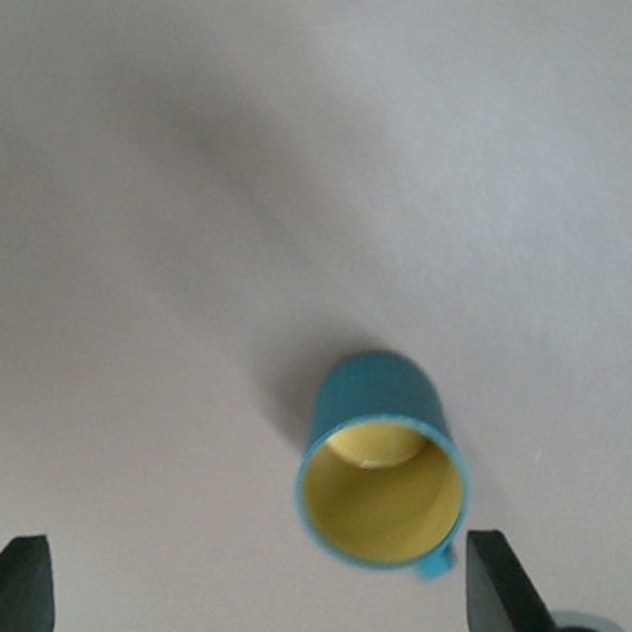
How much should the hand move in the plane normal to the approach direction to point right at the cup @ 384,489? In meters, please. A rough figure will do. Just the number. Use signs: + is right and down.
(0.06, 0.07)
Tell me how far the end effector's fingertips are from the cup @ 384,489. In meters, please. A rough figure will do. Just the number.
0.23
